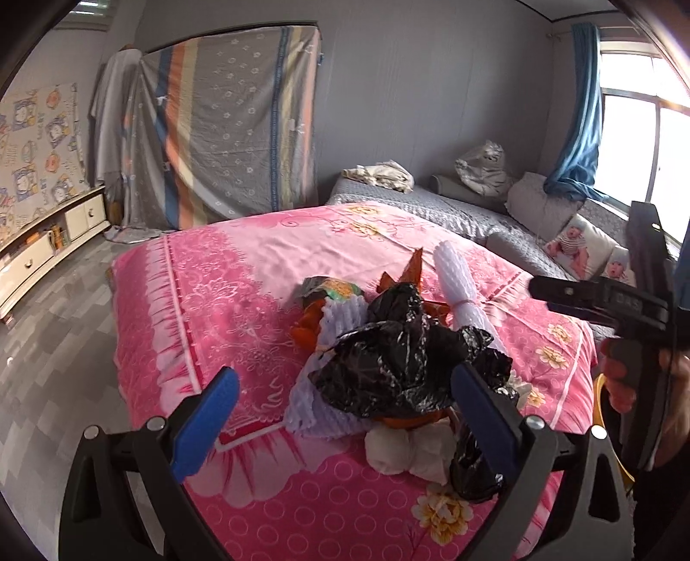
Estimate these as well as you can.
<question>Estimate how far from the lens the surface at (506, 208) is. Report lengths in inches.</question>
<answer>The surface at (506, 208) sits about 77.3 inches away.</answer>
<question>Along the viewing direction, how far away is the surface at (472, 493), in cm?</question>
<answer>The camera is 11.7 centimetres from the surface at (472, 493).</answer>
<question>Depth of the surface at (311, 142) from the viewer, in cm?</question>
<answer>About 164.5 centimetres from the camera.</answer>
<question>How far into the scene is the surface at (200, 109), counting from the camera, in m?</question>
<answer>Its depth is about 1.336 metres.</answer>
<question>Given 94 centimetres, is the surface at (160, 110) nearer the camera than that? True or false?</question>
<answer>false</answer>
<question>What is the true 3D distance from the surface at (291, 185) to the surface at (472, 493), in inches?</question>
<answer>About 73.9 inches, straight-line.</answer>
